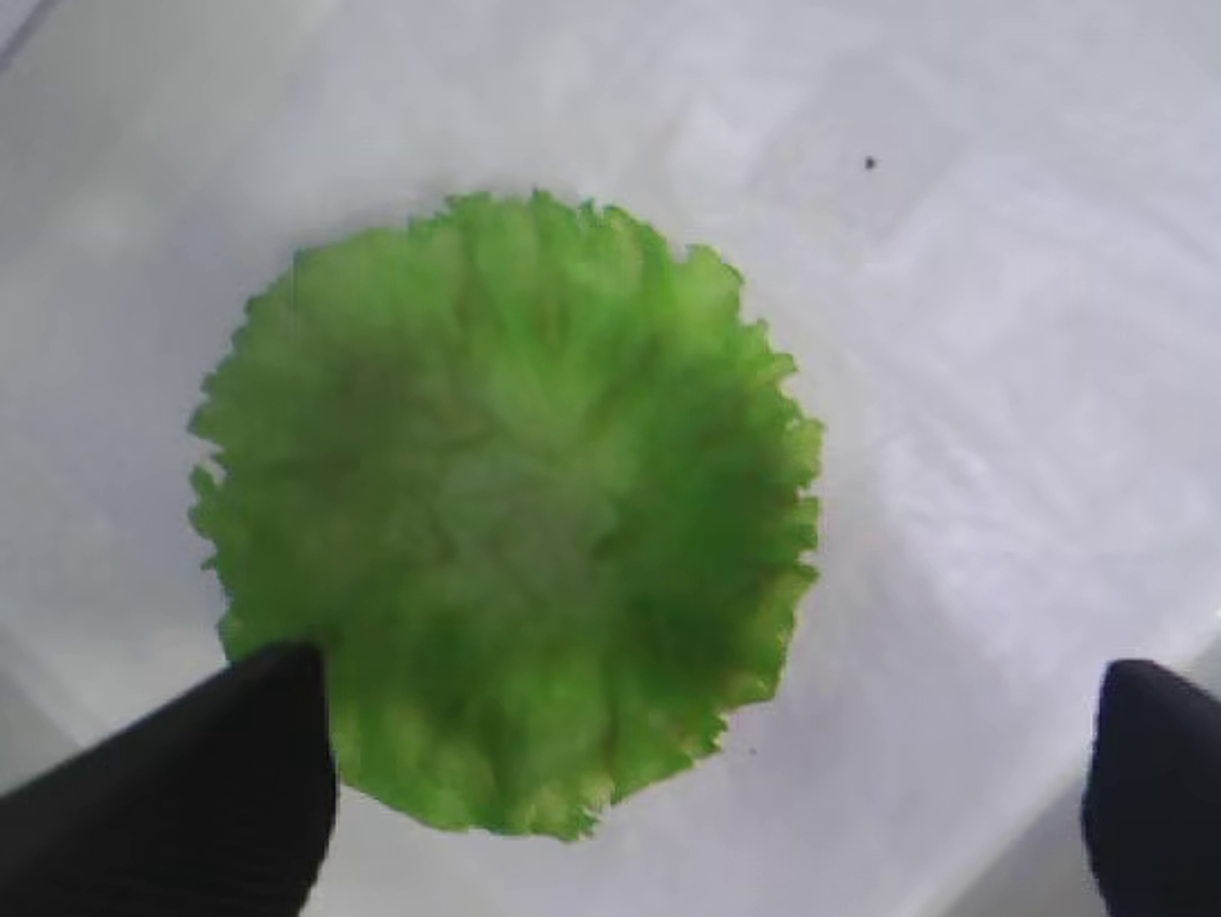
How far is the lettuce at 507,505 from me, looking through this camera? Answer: The lettuce at 507,505 sits about 20.0 cm away.
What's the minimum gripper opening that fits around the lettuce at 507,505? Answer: It measures about 11.7 cm.
